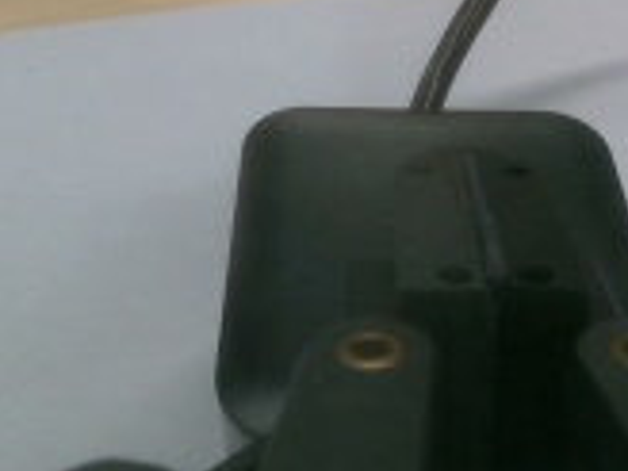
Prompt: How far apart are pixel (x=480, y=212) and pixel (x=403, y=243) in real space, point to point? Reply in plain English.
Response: I'd say 1.1cm.

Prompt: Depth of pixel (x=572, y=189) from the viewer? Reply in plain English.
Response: Its depth is about 12.3cm.

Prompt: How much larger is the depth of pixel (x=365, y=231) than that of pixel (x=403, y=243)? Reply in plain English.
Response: The gap is 2.0cm.

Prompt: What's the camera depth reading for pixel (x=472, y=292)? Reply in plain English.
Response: I'd estimate 7.8cm.

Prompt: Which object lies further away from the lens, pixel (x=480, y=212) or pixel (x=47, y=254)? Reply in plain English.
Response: Pixel (x=47, y=254) is further away.

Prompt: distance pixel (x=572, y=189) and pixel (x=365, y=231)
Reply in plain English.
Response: The distance is about 3.7cm.

